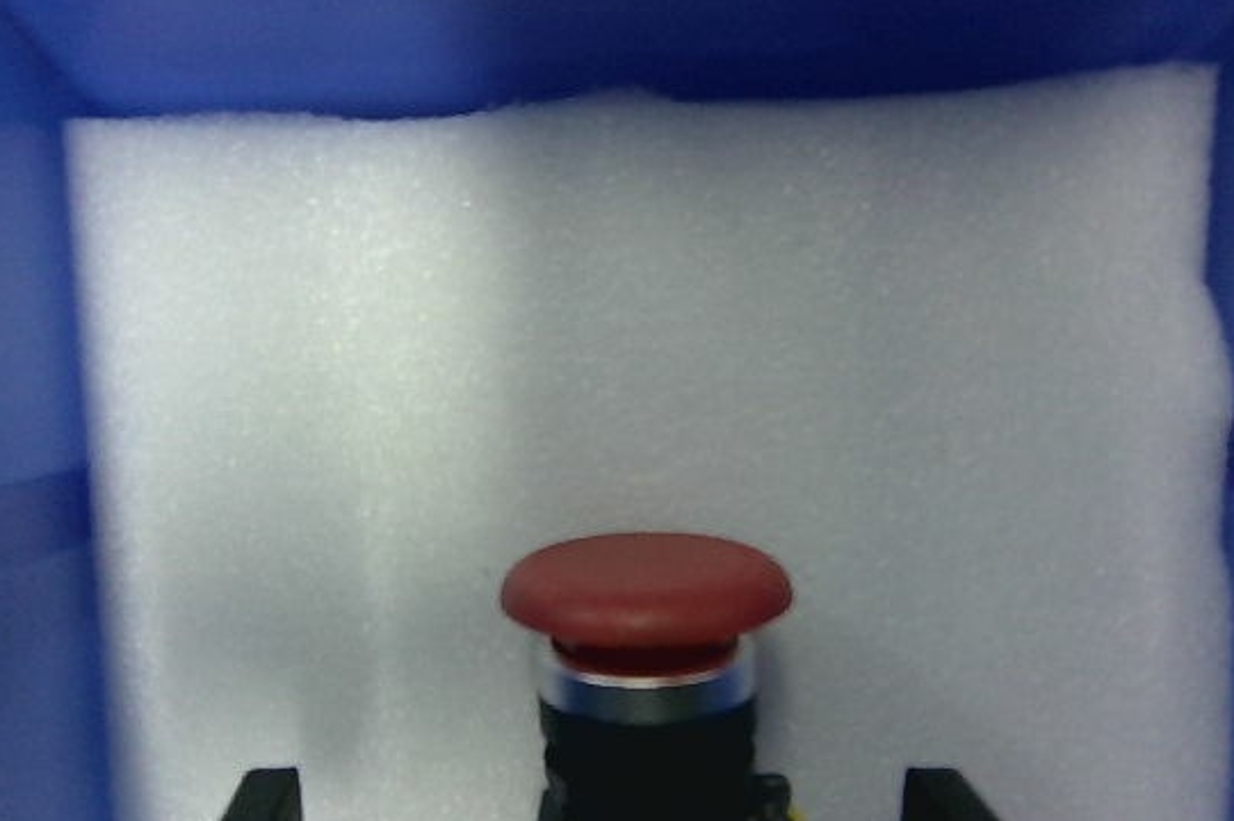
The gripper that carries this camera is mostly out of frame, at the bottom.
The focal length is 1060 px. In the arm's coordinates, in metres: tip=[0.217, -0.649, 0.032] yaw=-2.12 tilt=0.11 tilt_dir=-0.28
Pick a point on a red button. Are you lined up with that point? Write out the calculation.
Red button: at (644, 664)
Spot straight below the gripper: (612, 796)
Gap right in the image ≈ 0.003 m
Gap up in the image ≈ 0.026 m
Image right, in the arm's axes = (cos(yaw), sin(yaw)) = (cos(-2.12), sin(-2.12)) = (-0.522, -0.853)
Image up, in the arm's axes = (-sin(yaw), cos(yaw)) = (0.853, -0.522)
Move = gap right × image right + gap up × image up = 0.003 × (-0.522, -0.853) + 0.026 × (0.853, -0.522) = (0.021, -0.016) m
Goal = tip + move = (0.217, -0.649) + (0.021, -0.016) = (0.238, -0.665) m
Distance to move = √(0.021² + (-0.016)²) = 0.026 m
Lined up (within 0.02 m)? 0.026 ≥ 0.02, so no
